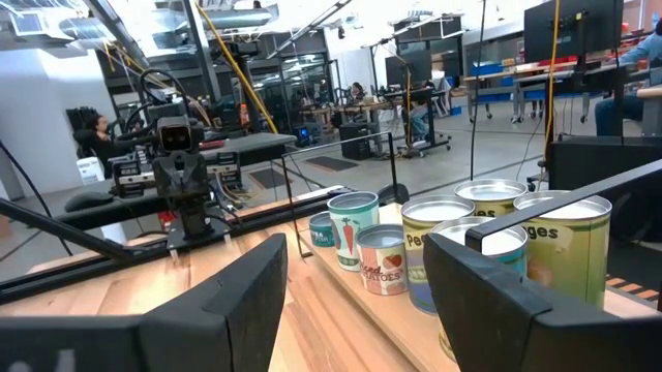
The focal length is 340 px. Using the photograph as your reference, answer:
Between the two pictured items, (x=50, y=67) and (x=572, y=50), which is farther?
(x=50, y=67)

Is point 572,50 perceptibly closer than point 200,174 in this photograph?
No

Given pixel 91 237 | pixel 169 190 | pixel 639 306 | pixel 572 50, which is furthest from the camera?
pixel 572 50

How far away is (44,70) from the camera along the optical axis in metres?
4.818

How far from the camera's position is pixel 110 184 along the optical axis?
1.142 meters

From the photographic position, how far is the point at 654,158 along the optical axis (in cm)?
170.0

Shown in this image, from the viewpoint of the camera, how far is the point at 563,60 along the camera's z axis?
244.6 cm

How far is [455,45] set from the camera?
525.4 centimetres

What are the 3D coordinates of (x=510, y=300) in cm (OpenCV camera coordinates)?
(3.5, 2.1, 6.4)

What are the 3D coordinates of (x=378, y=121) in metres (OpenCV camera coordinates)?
(0.713, -0.962, 4.867)

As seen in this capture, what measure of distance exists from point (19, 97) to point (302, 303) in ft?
20.733

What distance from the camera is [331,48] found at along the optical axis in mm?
5215

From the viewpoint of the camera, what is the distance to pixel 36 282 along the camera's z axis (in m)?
0.616

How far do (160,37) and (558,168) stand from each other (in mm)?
5177

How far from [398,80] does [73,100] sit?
4.778 meters

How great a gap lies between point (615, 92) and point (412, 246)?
2.816 metres

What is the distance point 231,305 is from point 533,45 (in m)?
3.165

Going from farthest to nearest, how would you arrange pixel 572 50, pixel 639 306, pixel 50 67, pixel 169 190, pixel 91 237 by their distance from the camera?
1. pixel 50 67
2. pixel 572 50
3. pixel 91 237
4. pixel 169 190
5. pixel 639 306

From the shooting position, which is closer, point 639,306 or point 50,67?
point 639,306

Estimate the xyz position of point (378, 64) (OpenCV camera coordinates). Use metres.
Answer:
(0.770, -1.927, 5.236)

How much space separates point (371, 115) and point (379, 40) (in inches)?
47.20

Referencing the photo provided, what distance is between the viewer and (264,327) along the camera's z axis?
0.261ft

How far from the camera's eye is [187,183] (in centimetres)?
51.3
